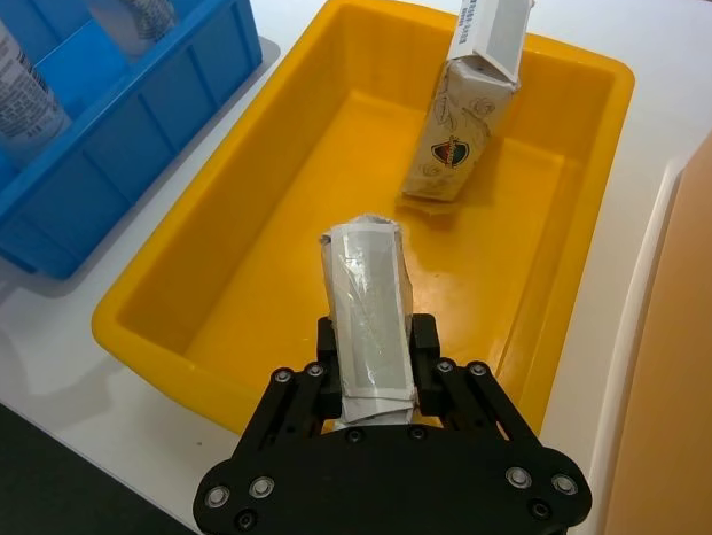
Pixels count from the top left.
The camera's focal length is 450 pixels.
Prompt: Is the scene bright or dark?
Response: bright

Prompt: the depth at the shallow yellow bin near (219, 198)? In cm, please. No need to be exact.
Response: 23

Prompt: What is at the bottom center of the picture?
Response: a black robot gripper

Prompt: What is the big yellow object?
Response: a plastic bin

